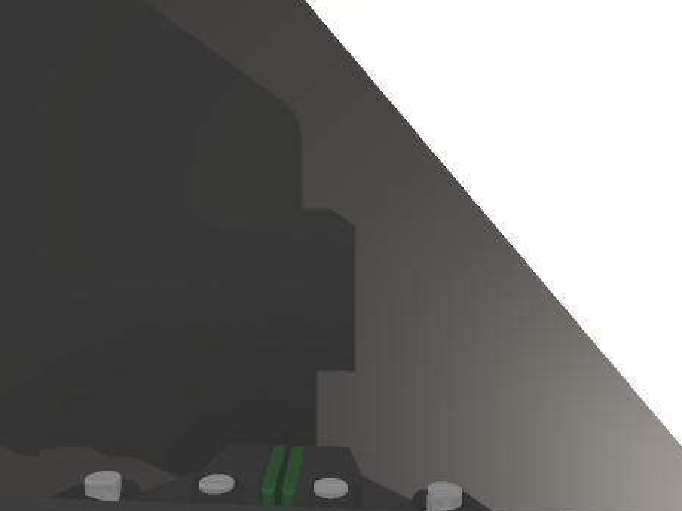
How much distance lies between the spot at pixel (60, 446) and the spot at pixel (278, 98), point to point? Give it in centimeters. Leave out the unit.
7.3
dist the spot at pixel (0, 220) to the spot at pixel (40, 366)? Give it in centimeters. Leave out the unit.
2.6
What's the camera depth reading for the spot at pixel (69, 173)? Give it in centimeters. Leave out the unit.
11.7
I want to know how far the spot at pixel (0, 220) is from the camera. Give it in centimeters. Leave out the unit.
11.8
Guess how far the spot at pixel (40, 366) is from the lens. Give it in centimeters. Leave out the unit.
12.0
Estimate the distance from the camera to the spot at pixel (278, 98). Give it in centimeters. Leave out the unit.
11.6
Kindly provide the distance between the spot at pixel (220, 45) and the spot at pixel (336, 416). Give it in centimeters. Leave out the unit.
6.8
